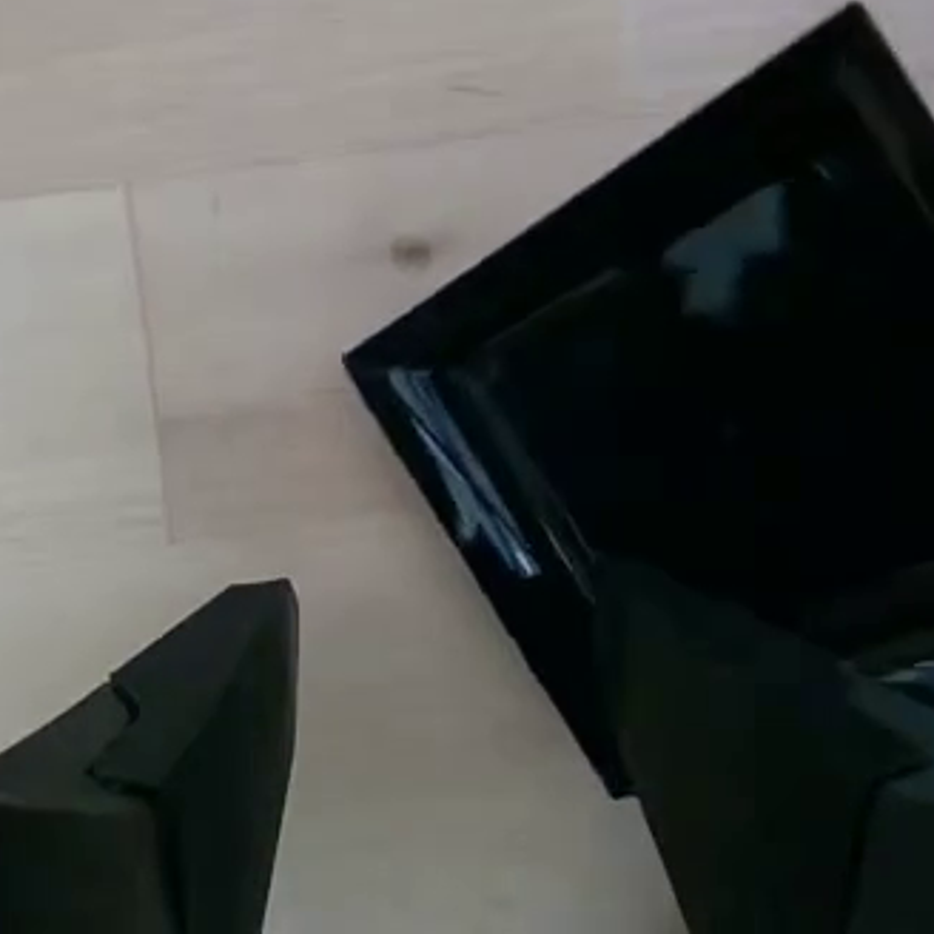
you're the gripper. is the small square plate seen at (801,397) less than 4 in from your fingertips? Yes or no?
yes
